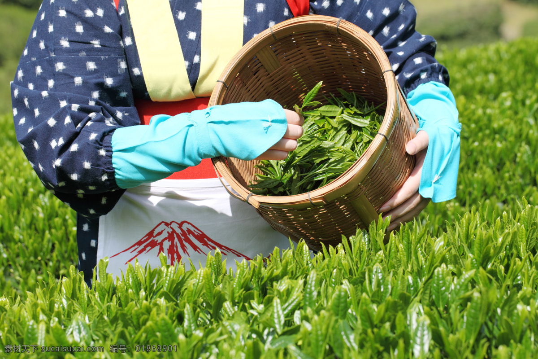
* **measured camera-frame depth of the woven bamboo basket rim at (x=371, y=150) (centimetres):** 84
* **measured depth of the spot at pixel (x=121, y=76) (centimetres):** 93
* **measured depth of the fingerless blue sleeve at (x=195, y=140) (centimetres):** 87
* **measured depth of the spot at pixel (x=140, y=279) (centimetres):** 84
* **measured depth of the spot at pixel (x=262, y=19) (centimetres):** 98
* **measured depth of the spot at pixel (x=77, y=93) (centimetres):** 89
